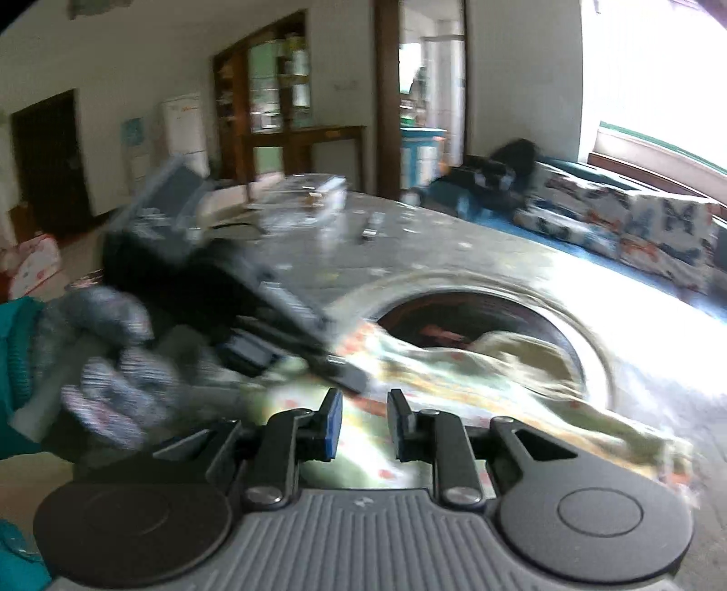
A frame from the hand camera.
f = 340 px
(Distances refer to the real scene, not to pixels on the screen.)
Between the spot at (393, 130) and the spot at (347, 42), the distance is 0.96 m.
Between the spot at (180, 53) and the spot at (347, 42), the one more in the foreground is the spot at (347, 42).
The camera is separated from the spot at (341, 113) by 2.59 m.
